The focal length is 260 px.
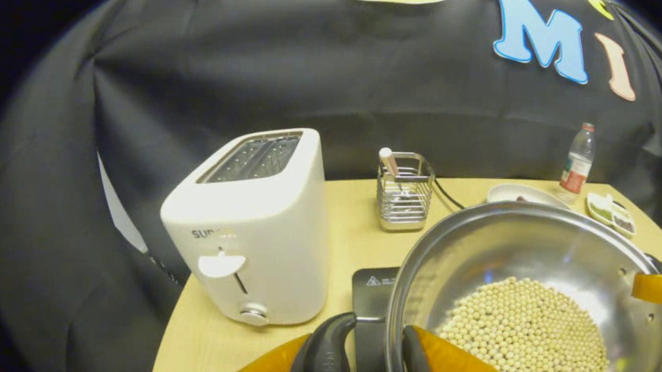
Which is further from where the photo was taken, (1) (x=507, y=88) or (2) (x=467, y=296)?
(1) (x=507, y=88)

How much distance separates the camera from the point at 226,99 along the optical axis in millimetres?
445

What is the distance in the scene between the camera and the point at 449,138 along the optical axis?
1.662 ft

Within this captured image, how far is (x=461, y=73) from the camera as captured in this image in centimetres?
43.2

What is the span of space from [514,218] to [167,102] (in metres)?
0.613

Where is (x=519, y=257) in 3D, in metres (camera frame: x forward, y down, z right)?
(0.194, 0.075, 0.189)

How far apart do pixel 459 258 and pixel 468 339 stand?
80 mm

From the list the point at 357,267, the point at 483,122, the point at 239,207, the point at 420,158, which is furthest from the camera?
the point at 483,122

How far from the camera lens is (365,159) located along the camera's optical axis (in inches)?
20.98

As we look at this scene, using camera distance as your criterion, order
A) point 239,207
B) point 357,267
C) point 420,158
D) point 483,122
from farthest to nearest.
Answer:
1. point 483,122
2. point 420,158
3. point 357,267
4. point 239,207

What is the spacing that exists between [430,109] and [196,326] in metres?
0.574

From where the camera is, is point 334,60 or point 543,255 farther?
point 334,60

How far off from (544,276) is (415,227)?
22.2cm

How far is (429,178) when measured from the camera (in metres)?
0.358

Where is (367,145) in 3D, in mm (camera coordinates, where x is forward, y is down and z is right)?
(517, -98, 73)

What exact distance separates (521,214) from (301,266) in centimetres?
21.1

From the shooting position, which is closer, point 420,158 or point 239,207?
point 239,207

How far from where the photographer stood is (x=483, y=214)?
0.629 ft

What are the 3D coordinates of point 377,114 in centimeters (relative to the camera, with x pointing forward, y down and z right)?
(48.3, -16.3, 8.9)

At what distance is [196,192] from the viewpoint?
0.625ft

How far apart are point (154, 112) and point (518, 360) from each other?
70.4 centimetres

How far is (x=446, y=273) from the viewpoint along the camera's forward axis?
18.2 centimetres

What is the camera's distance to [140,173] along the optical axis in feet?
1.576
